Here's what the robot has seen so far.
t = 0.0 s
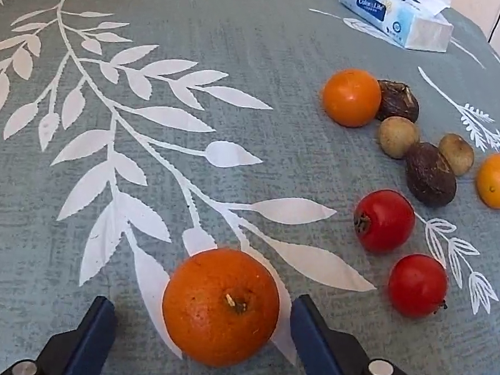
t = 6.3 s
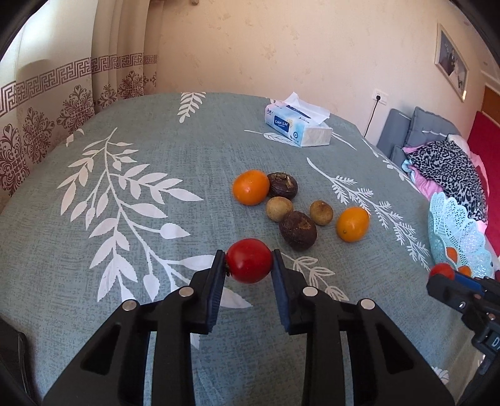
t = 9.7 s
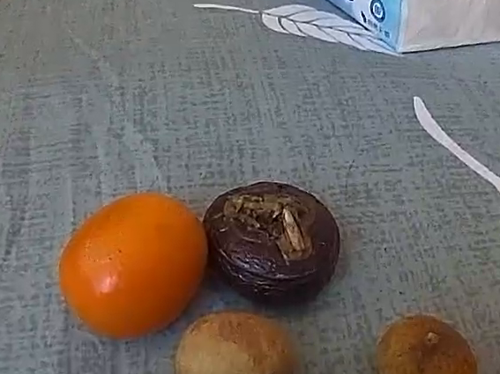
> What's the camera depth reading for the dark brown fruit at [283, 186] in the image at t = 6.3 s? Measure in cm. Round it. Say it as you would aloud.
twenty-two centimetres
